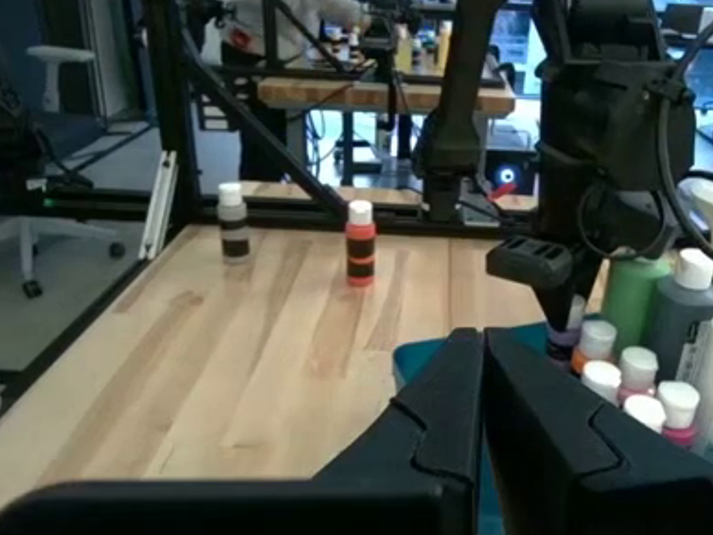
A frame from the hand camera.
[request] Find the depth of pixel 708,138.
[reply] Approx. 377.4 centimeters
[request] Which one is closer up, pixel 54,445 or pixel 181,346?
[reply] Pixel 54,445
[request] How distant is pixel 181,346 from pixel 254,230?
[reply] Approx. 28.4 centimeters
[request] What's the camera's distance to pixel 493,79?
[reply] Approx. 183.2 centimeters
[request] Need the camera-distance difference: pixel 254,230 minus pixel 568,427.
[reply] Approx. 80.0 centimeters
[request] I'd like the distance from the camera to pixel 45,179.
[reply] Approx. 92.0 centimeters
